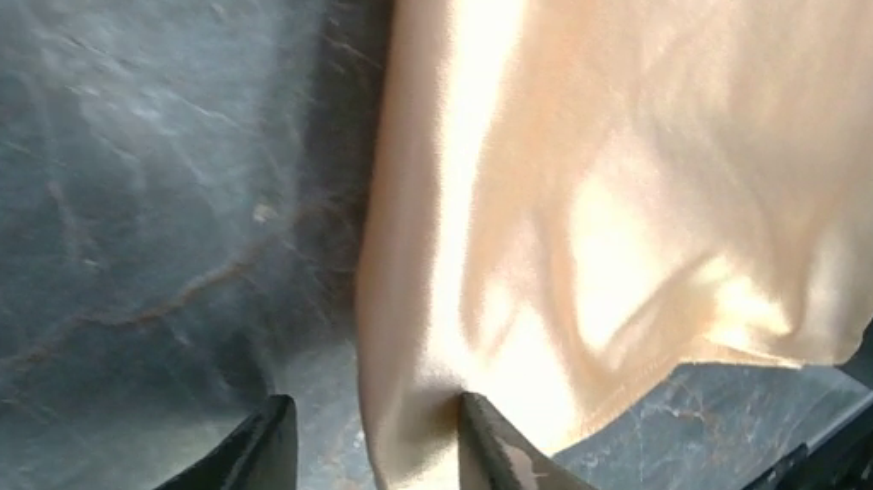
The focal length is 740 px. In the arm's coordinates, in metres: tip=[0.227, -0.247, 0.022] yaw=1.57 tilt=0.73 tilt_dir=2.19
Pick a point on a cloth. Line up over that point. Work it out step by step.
Cloth: at (662, 65)
Going straight down, the gripper lands at: (366, 405)
Offset right in the picture ~ 0.094 m
Offset up in the picture ~ 0.057 m
Picture right, in the arm's axes = (cos(yaw), sin(yaw)) = (cos(1.57), sin(1.57)) = (0.001, 1.000)
Picture up, in the arm's axes = (-sin(yaw), cos(yaw)) = (-1.000, 0.001)
Move = offset right * picture right + offset up * picture up = 0.094 * (0.001, 1.000) + 0.057 * (-1.000, 0.001) = (-0.057, 0.094) m
Target = tip + move = (0.227, -0.247) + (-0.057, 0.094) = (0.170, -0.153) m
Distance to move = sqrt((-0.057)**2 + 0.094**2) = 0.110 m
Lined up to begin with (within 0.02 m)? 0.110 >= 0.02, so no
